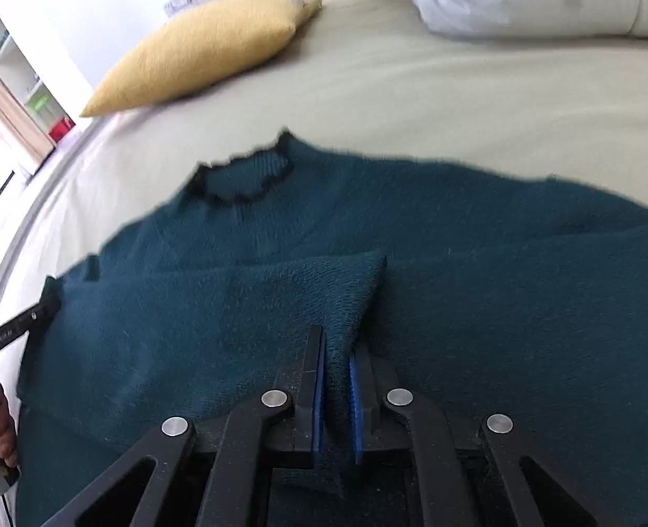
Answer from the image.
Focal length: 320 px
how much deeper in the frame is the surface at [93, 81] than the surface at [341, 76]
Roughly is fine.

~105 cm

Q: distance between the surface at [551, 305] and the surface at [341, 76]? Roughly is fine.

~31 cm

Based on this photo, what's the distance between the surface at [276, 394] and the surface at [430, 376]? Roughly is fine.

~7 cm

What's the range from the camera to the surface at [313, 246]? Roughly is fine.

~18 cm

What's the distance to the surface at [276, 394] from the camera position? Roughly is fine.

~8 cm

how far away is the surface at [313, 246] from the surface at [93, 81]
Roughly is fine.

~215 cm

What's the range from the camera to the surface at [254, 144]? Roughly is fine.

~28 cm

